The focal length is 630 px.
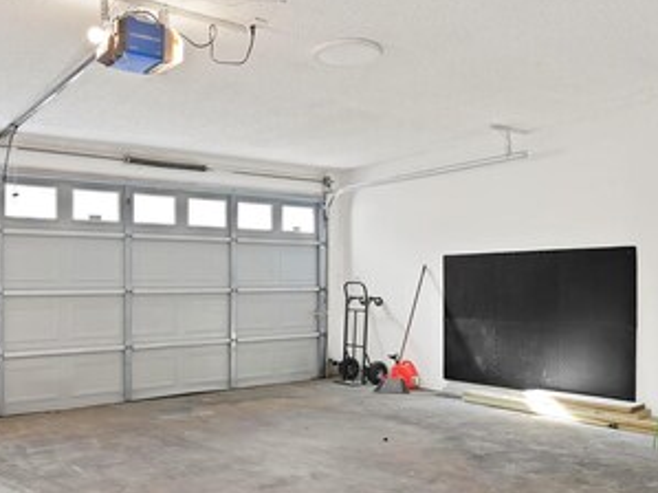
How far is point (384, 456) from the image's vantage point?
4.40 metres

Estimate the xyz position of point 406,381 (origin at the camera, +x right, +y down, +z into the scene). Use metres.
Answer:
(0.83, 1.54, 7.16)

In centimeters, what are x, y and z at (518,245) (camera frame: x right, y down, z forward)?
(180, 2, 647)

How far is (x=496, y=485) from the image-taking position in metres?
3.80

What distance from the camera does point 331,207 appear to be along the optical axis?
8.35 metres

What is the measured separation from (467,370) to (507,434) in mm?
1723

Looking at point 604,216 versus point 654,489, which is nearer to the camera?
point 654,489

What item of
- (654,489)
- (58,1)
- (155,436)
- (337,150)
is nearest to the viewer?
(58,1)

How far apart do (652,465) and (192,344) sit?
4.49 metres

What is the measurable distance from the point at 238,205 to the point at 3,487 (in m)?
4.52

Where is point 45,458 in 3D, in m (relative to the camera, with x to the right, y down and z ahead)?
(-1.98, 1.48, 4.10)

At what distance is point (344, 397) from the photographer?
6834mm

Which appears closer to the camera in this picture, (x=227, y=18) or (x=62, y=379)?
(x=227, y=18)

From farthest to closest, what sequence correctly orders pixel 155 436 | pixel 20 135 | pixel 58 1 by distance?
pixel 20 135 > pixel 155 436 > pixel 58 1

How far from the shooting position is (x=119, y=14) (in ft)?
10.8

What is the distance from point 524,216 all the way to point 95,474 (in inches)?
181

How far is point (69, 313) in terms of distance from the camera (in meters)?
6.01

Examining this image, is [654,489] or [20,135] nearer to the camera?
[654,489]

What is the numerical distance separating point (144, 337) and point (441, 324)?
3.26 meters

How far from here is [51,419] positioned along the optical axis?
5408 mm

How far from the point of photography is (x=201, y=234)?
7.09 metres

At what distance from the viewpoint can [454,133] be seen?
641cm

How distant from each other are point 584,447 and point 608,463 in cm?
41
